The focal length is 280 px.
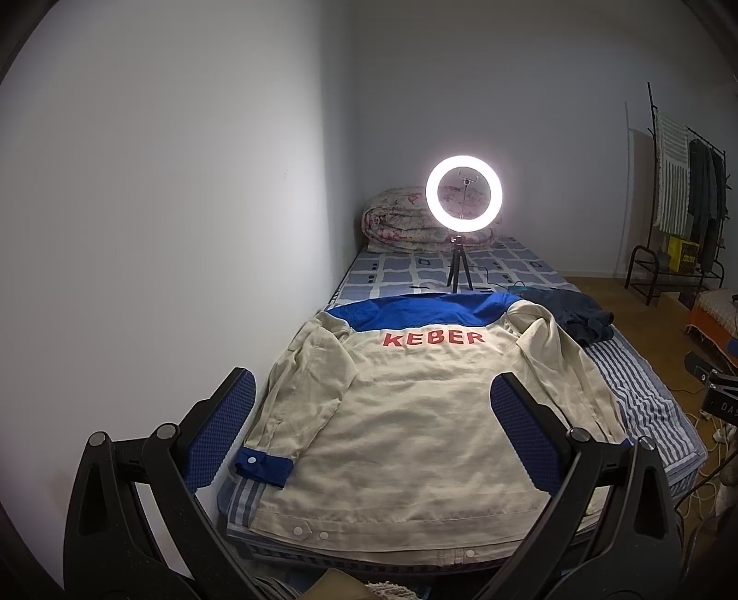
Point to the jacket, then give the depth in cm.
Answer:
[414,415], 48.3 cm

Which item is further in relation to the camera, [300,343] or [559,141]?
[559,141]

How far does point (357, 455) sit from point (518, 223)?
2.005m

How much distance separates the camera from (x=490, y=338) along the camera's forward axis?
688mm

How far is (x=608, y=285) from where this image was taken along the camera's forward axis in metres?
1.801

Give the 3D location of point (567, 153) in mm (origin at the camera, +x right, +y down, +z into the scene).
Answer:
(1497, -1076, 1614)

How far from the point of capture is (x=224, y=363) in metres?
0.416

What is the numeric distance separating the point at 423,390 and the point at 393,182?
1.585 m

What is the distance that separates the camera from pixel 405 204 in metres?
1.374

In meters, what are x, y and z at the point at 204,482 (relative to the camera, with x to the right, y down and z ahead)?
(-0.054, 0.061, 0.065)

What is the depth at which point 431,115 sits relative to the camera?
64.06 inches

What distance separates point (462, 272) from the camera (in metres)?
1.177

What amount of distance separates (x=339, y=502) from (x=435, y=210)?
0.862 meters

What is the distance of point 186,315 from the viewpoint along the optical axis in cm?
33.3

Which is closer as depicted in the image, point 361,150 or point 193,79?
point 193,79

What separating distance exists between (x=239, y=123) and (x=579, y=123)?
7.839ft

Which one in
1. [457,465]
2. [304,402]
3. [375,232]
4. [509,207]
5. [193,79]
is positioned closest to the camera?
[193,79]

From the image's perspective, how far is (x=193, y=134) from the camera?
0.986 feet
